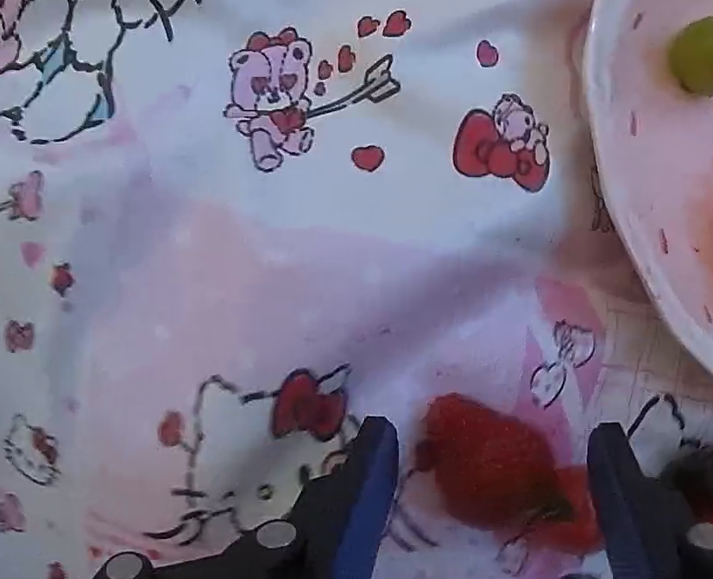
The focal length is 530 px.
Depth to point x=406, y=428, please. 0.137 m
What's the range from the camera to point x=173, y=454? 0.121 m
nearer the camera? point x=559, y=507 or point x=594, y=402 point x=559, y=507
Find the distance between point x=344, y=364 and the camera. 0.127 m
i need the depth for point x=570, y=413 0.146 m
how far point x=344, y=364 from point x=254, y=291 0.028 m
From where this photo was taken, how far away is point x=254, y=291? 0.121 m
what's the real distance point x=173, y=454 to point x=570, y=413 0.112 m
